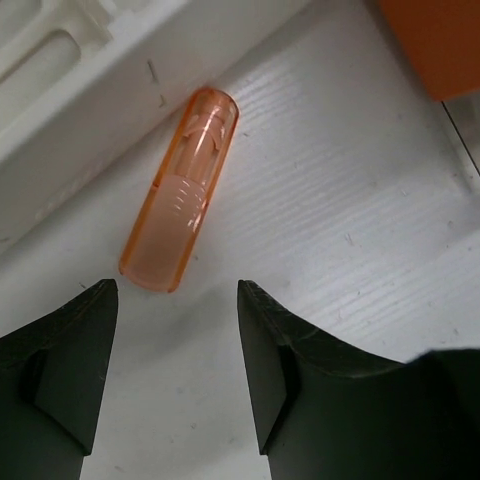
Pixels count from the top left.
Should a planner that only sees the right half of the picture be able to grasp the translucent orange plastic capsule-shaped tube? no
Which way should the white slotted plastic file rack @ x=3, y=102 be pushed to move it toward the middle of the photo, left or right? right
